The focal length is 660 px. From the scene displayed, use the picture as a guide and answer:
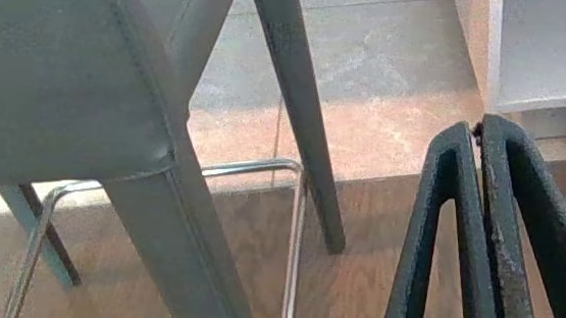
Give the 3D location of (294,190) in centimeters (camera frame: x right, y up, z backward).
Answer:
(2.2, -4.9, -105.9)

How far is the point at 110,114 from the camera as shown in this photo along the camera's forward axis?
323 mm

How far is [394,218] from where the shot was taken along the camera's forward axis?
3.175ft

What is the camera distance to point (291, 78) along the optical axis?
762mm

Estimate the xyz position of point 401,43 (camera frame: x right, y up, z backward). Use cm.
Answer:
(23.7, 23.2, -130.2)

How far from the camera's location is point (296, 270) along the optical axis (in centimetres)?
92.3

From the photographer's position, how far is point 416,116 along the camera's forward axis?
1.121 meters

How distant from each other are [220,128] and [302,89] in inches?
17.76

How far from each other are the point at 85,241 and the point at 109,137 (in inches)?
30.47

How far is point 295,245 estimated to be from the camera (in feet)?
3.142

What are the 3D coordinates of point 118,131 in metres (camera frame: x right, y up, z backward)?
(-0.073, 0.012, -0.329)

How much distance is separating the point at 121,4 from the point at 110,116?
0.058 m

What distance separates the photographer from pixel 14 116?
0.329m

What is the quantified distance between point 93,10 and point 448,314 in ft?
2.199

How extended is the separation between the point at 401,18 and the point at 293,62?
27.23 inches

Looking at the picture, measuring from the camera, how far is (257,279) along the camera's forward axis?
0.942 m

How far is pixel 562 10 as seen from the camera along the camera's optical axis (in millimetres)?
1079

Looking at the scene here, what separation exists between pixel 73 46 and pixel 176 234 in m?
0.119
